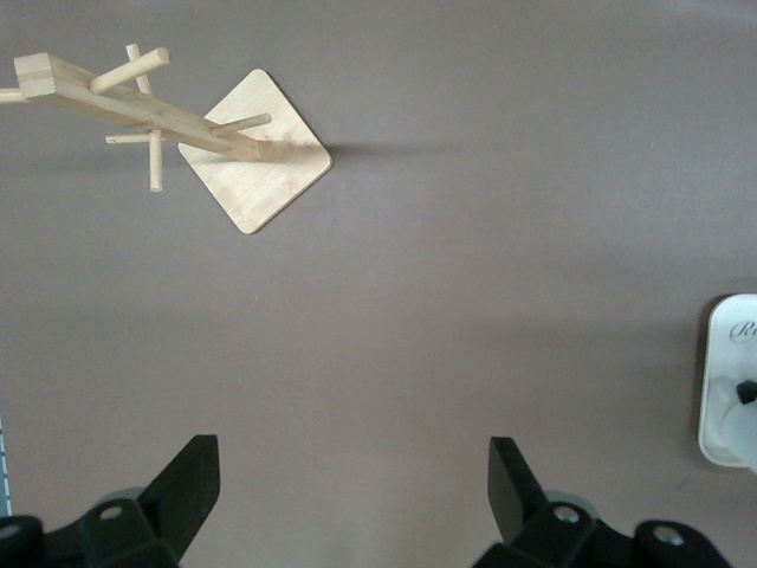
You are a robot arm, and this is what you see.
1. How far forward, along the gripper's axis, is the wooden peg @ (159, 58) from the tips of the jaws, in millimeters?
135 millimeters along the approach axis.
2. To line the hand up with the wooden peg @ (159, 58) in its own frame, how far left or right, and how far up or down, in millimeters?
It's 128 millimeters left and 194 millimeters up in the gripper's frame.
